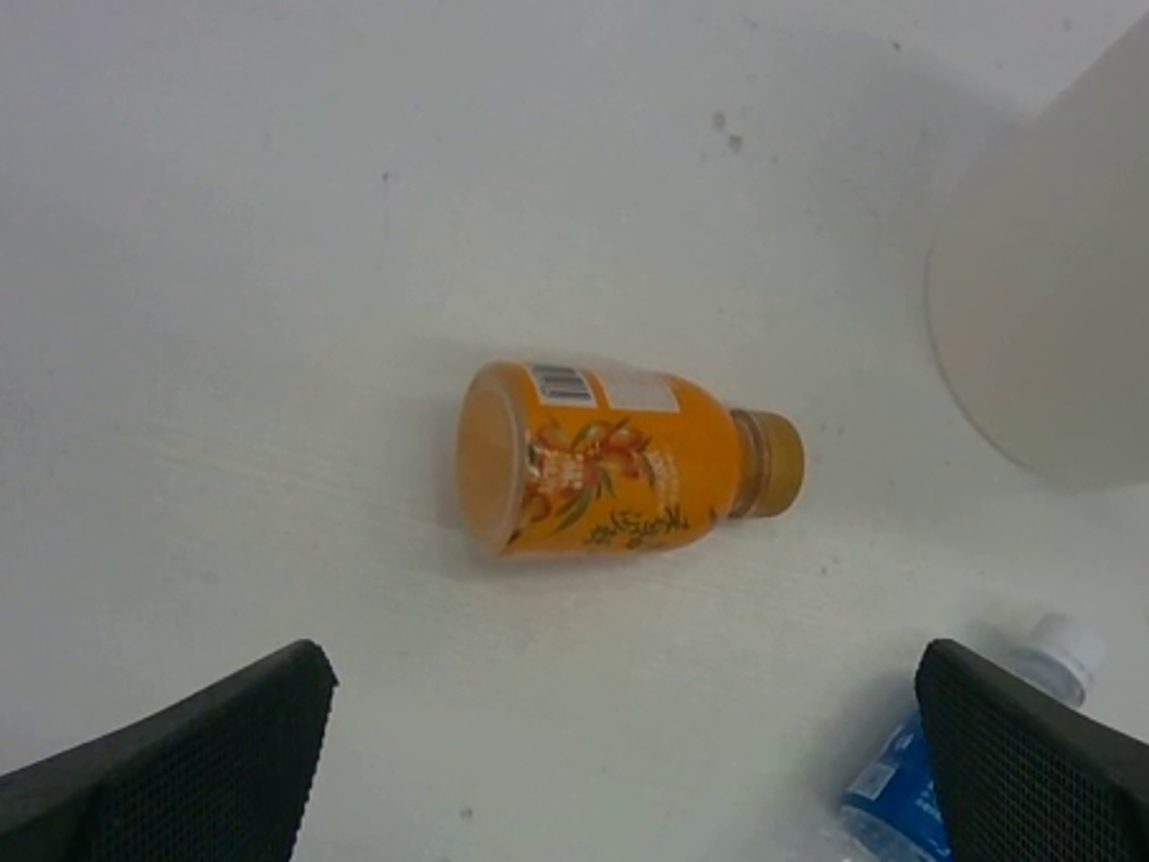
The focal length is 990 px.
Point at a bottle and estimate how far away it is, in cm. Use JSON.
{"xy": [589, 460], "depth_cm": 29.7}
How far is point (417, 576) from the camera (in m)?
0.35
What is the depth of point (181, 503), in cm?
33.0
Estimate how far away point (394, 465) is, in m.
0.35
